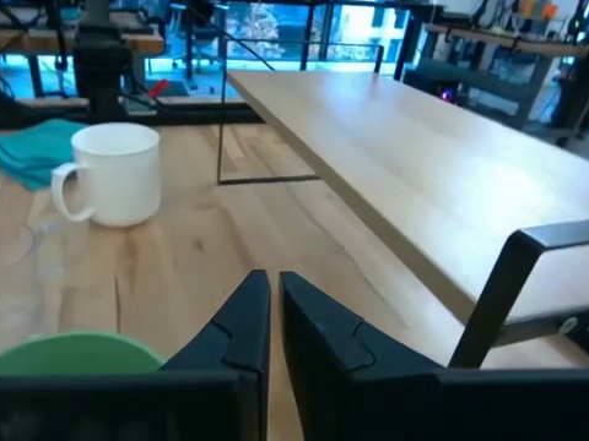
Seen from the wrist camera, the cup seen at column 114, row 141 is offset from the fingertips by 15 centimeters to the left.
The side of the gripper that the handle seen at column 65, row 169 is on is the left.
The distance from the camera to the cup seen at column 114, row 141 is 42 centimeters.
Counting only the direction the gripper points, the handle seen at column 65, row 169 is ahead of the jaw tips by 26 centimeters.
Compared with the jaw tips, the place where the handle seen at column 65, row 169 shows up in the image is higher.
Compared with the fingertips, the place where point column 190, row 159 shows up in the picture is higher.
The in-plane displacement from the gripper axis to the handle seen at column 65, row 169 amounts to 17 centimeters to the left and 3 centimeters down.
